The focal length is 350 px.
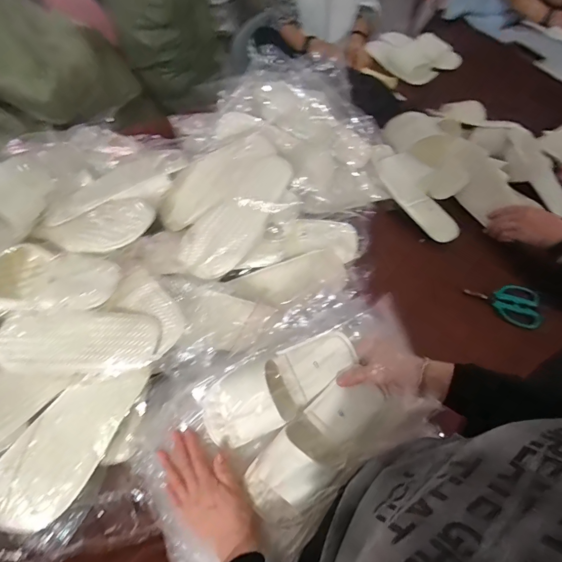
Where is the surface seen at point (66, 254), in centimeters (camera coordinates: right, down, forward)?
(-31.9, -4.0, 54.5)

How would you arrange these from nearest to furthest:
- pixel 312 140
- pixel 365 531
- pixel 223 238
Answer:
pixel 365 531 → pixel 223 238 → pixel 312 140

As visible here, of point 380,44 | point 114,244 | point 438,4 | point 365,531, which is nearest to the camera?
point 365,531

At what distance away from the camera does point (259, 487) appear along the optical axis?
1.572 feet

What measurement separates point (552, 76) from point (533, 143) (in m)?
0.502

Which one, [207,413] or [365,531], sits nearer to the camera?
[365,531]

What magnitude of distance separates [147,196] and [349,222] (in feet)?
1.191

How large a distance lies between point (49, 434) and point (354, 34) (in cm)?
141.3

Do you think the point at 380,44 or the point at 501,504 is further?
the point at 380,44

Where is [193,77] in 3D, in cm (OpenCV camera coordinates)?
(-46.7, -109.0, 195.2)

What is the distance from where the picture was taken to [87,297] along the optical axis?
0.496m

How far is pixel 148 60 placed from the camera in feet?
6.084

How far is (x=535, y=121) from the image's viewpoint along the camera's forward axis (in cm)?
115.8

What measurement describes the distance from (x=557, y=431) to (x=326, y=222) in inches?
19.52

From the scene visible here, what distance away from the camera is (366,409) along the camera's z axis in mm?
483

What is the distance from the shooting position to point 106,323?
50.0 centimetres

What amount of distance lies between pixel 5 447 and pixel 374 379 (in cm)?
49.1

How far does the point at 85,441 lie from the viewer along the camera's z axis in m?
0.487

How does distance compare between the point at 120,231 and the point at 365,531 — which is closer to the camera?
the point at 365,531

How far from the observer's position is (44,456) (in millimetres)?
473

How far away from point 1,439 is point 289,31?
4.279 ft

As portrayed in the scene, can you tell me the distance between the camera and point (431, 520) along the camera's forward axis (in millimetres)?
230

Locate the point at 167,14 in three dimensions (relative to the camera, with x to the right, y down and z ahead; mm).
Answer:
(-504, -1192, 1640)
